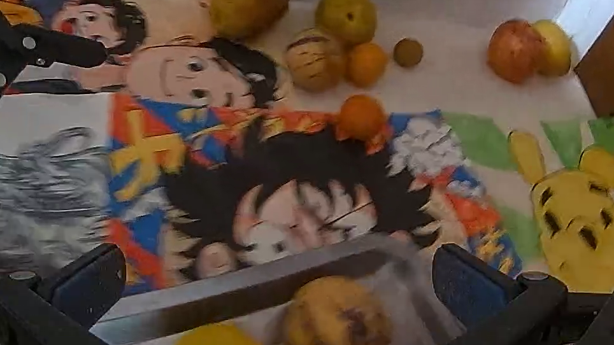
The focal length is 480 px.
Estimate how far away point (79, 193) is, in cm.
25.8
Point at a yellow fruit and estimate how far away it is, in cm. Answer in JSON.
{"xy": [345, 11], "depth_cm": 37.1}
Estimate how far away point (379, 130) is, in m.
0.341
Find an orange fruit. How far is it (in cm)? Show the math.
Position in the image: (367, 60)
Endpoints: (354, 84), (375, 43)
Size in the image = sqrt((375 - 354)^2 + (84 - 43)^2) = 46 px
Physical size: about 3.8 cm
Depth = focal length * physical size / size in the image = 480 * 3.8 / 46 = 39.7 cm
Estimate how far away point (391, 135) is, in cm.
35.9
